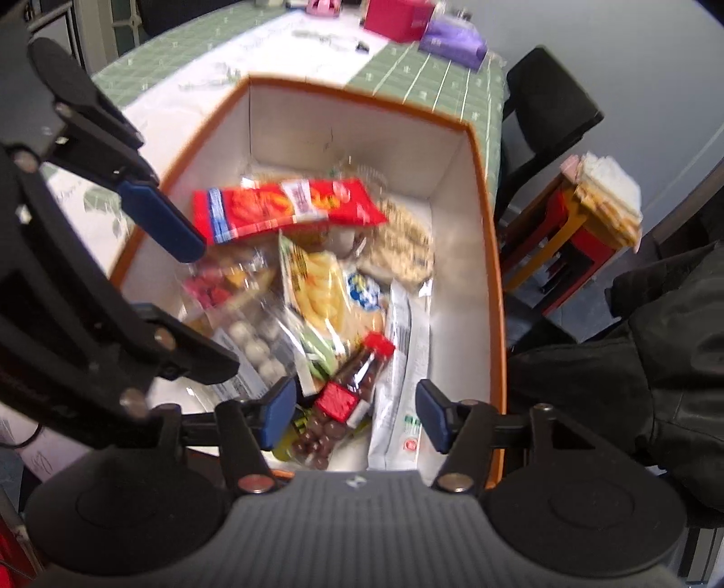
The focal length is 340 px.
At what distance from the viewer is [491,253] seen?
194 millimetres

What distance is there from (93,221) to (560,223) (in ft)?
3.443

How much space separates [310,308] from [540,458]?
173mm

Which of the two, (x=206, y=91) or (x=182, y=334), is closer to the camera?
(x=182, y=334)

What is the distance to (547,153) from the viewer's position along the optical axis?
52.2 centimetres

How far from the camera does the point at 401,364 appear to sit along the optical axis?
0.234 meters

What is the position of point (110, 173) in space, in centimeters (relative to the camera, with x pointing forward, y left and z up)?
(10.2, 10.0, 5.4)

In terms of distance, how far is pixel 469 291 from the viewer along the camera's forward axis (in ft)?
0.710

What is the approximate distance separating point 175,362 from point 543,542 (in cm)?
9.6

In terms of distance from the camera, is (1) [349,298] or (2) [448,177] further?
(2) [448,177]

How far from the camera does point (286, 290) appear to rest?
20.7cm

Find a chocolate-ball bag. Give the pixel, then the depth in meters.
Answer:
(349,394), 0.202 meters

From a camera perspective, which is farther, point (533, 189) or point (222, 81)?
point (533, 189)

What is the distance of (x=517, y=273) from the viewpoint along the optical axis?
42.14 inches

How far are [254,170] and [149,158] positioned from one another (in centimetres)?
14.0

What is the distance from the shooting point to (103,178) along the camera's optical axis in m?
0.102

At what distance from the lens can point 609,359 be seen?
0.415 metres

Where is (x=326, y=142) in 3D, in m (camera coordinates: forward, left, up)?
(0.305, 0.031, 0.160)
